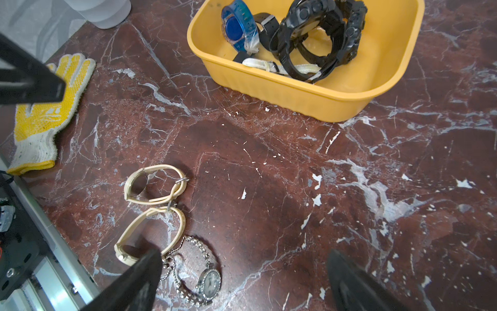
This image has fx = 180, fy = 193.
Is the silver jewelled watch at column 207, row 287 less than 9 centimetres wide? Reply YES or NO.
YES
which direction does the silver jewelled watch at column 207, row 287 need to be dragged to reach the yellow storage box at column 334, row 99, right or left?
right
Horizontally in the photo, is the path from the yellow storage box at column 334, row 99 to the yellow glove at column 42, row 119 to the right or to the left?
left
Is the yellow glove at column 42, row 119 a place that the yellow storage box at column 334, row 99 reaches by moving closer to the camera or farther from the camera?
farther
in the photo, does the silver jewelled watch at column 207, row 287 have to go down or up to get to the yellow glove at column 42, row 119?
up
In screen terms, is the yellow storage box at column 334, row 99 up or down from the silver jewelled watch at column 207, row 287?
up
